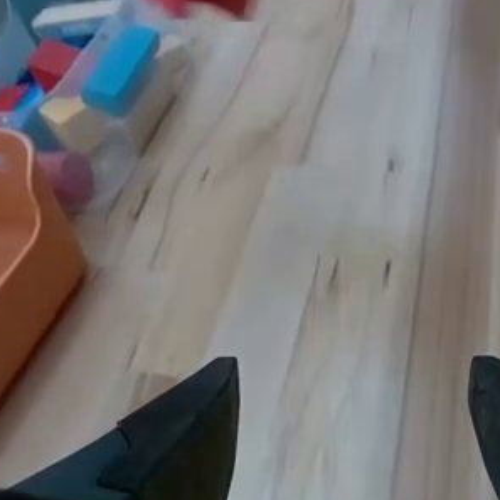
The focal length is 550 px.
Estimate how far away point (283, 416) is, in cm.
23.9
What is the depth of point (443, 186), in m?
0.300
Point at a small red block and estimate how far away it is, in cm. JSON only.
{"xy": [53, 58], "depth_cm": 37.1}
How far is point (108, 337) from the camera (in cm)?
28.6
